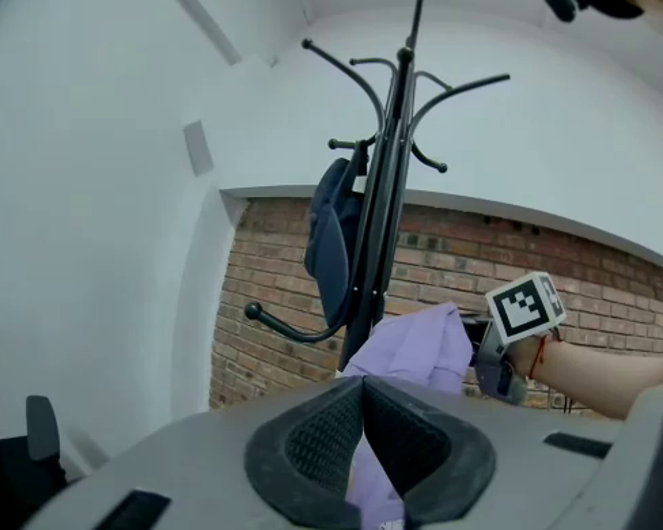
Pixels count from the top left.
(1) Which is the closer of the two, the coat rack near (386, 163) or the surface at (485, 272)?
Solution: coat rack near (386, 163)
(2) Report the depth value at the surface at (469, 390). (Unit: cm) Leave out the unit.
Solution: 48.5
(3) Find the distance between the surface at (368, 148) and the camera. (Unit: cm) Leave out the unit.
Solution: 33.3
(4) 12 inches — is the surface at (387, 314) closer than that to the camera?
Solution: no
